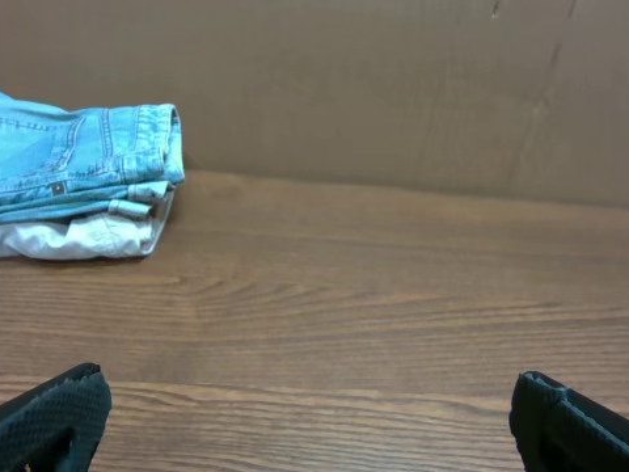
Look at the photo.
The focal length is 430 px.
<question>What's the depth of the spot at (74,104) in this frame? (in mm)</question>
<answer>586</answer>
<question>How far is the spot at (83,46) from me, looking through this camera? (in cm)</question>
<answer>55.0</answer>
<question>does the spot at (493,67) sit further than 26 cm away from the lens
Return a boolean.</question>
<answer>True</answer>
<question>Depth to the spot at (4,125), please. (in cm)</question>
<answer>47.2</answer>
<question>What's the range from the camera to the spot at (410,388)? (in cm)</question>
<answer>31.0</answer>
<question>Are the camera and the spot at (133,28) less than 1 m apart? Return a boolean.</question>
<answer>True</answer>
